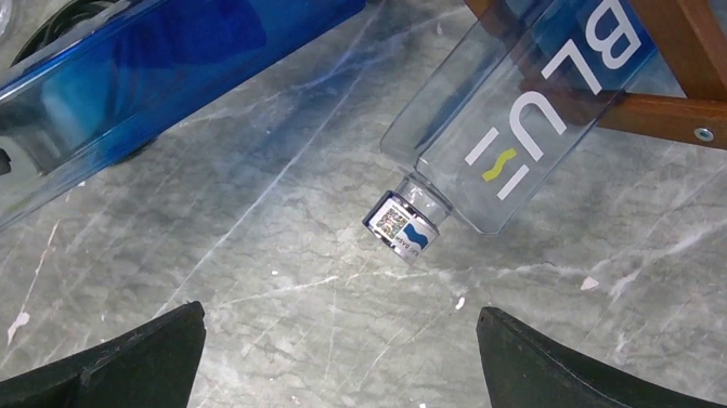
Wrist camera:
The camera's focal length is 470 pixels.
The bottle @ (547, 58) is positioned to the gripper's right.
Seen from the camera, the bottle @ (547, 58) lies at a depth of 20 cm.
